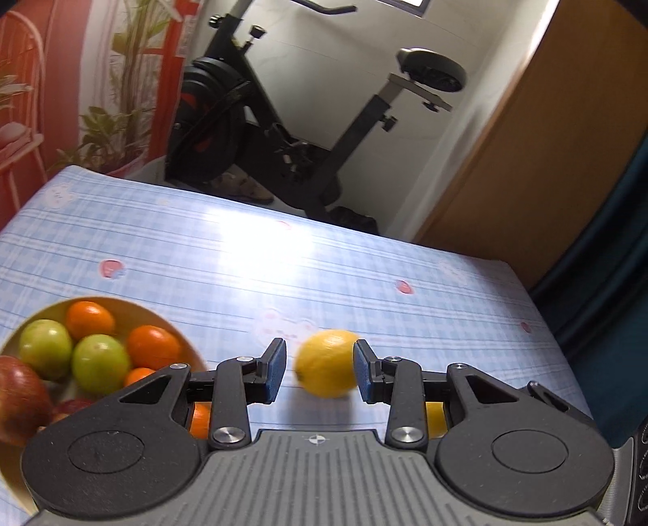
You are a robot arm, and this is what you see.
1. What's the distance to the spot at pixel (313, 66) from the camera position?
around 38.1 inches
2. How far off is the spot at pixel (384, 213) from whoever took this picture?
around 49.6 inches
3. From the camera, how far is the spot at pixel (362, 364)?
around 4.7 inches
4. Report the depth value at the spot at pixel (171, 165).
around 40.3 inches
5. how far is the spot at pixel (362, 364) from the spot at pixel (480, 182) in real life
around 21.2 inches
6. If I'm looking through this camera, how far away is the spot at pixel (252, 108)?
around 33.9 inches
